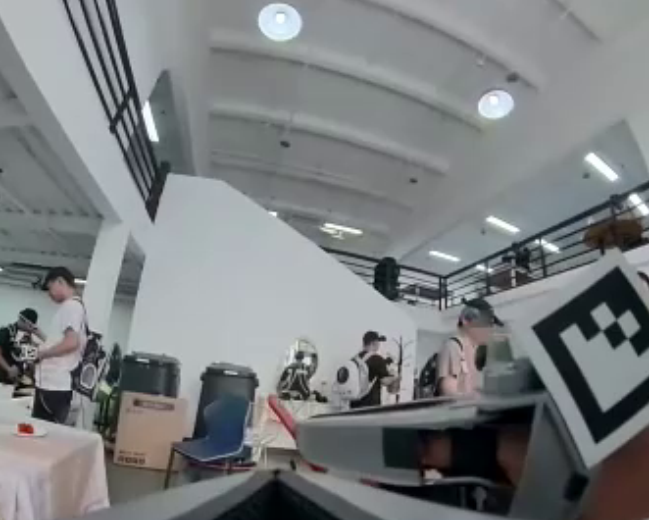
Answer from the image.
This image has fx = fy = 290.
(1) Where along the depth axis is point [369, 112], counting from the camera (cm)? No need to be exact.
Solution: 607 centimeters
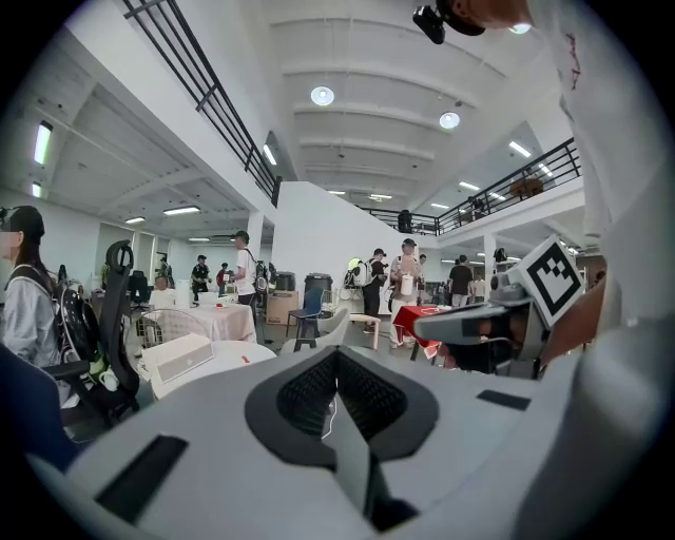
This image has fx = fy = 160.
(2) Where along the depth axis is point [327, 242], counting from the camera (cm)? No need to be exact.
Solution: 405 centimeters
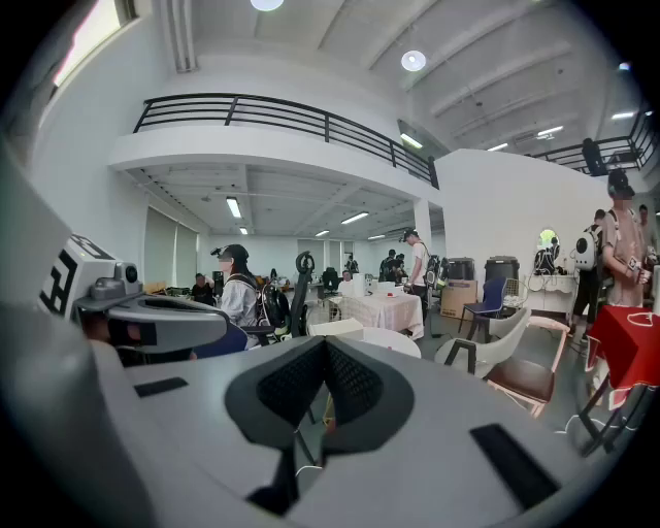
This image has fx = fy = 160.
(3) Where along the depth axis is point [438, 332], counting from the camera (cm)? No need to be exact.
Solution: 185 centimeters
